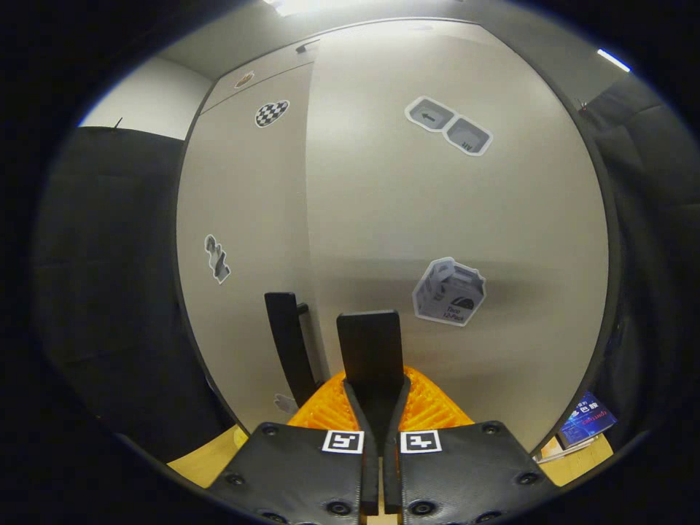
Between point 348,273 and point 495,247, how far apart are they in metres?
0.104

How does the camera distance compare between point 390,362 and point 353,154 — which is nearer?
point 390,362

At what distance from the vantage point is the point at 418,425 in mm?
72

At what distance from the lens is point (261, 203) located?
0.708 feet

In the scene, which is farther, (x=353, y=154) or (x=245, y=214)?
(x=245, y=214)

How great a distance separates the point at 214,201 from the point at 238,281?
11.3 cm

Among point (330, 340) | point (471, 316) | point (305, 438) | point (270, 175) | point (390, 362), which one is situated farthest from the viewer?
point (270, 175)

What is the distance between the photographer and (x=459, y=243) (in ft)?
0.468

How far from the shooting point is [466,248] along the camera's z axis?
142mm

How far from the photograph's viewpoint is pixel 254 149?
0.219 m

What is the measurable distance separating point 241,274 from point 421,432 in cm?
22.1

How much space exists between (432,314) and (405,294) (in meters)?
0.025

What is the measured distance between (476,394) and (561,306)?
10.9cm

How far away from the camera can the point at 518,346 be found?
13.6 cm

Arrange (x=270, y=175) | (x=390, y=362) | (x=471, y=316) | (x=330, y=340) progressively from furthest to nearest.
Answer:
1. (x=270, y=175)
2. (x=330, y=340)
3. (x=471, y=316)
4. (x=390, y=362)

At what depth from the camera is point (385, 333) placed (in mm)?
117

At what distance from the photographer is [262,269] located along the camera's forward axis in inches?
8.41

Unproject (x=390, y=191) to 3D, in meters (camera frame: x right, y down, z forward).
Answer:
(0.027, -0.055, 0.151)

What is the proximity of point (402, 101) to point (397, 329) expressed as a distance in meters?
0.190

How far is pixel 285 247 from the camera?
0.204 meters

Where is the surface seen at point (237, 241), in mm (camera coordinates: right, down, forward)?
(-119, -25, 226)

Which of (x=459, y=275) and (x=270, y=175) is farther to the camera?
(x=270, y=175)

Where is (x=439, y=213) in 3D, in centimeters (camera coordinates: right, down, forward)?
(5.9, -3.8, 14.4)
